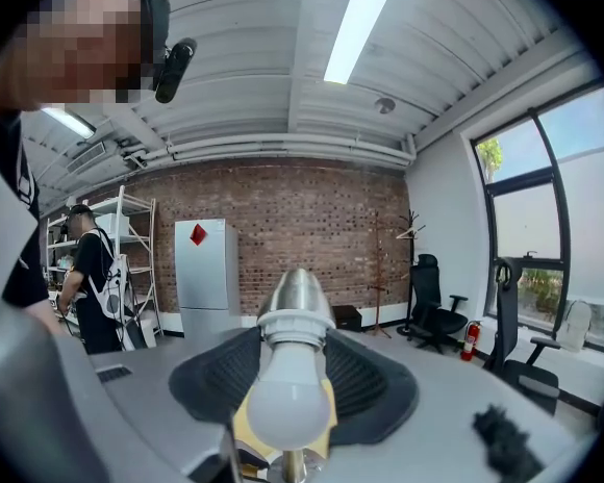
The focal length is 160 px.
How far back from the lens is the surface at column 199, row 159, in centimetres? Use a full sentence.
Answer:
Measured from the camera, the surface at column 199, row 159 is 182.6 centimetres away.
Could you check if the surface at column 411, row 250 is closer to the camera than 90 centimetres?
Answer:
no
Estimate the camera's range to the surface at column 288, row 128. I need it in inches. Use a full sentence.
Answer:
In camera coordinates, the surface at column 288, row 128 has a depth of 67.1 inches.
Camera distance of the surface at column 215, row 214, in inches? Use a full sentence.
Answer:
From the viewpoint of this photo, the surface at column 215, row 214 is 74.3 inches away.
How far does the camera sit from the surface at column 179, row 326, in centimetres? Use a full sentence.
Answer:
The z-distance from the camera to the surface at column 179, row 326 is 169.5 centimetres.
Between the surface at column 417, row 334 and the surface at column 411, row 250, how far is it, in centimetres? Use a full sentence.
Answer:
The estimated distance from the surface at column 417, row 334 to the surface at column 411, row 250 is 115.0 centimetres.
